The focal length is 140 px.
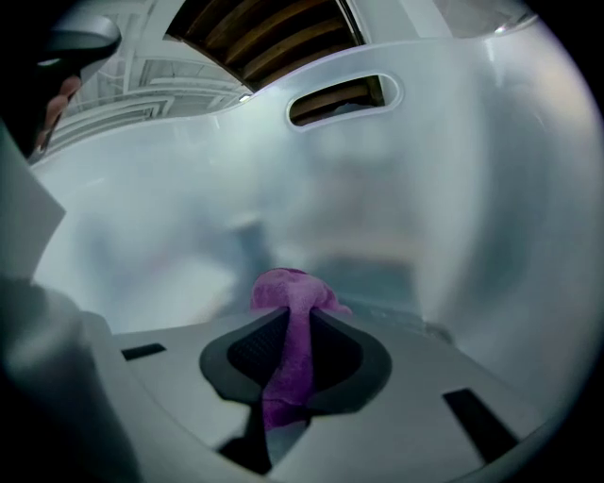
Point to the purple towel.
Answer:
(288, 289)

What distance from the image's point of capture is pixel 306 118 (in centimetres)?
174.7

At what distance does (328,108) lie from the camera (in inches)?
59.73

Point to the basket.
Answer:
(453,188)
